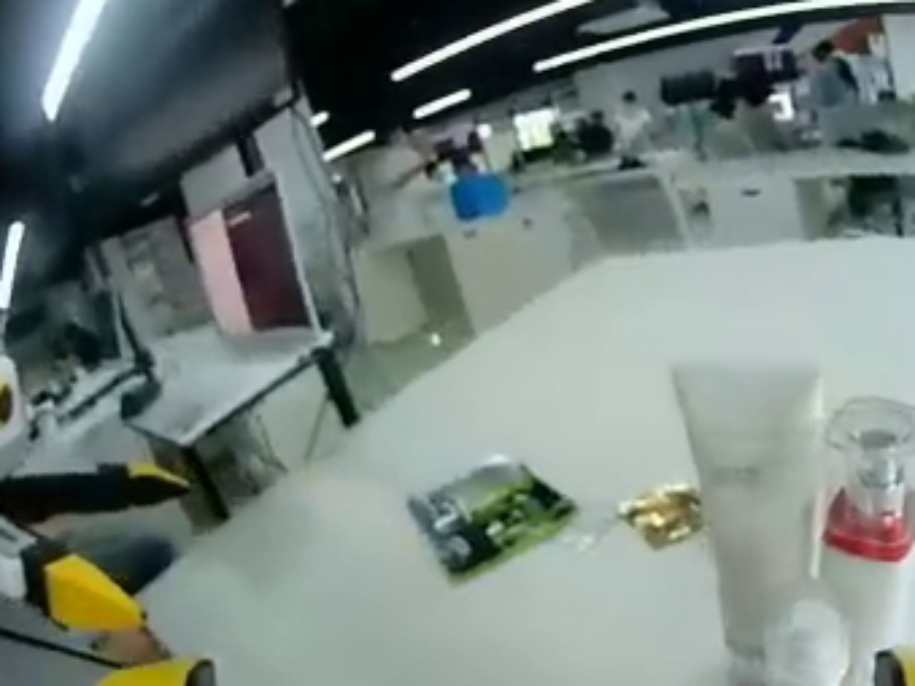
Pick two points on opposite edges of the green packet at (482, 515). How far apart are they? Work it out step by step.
Actual span ≈ 11.5 cm
Endpoints: (431, 541), (547, 483)
Span in pixels = √((547 - 431)² + (541 - 483)²) = 130 px
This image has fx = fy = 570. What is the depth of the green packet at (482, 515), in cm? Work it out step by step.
Distance from the camera = focal length · actual span / span in pixels = 570 · 11.5 / 130 = 50.4 cm
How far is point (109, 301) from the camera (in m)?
1.208
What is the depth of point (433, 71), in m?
4.785
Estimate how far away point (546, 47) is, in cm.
472.1
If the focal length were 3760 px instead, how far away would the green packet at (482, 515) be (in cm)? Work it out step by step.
Distance from the camera = focal length · actual span / span in pixels = 3760 · 11.5 / 130 = 332.6 cm
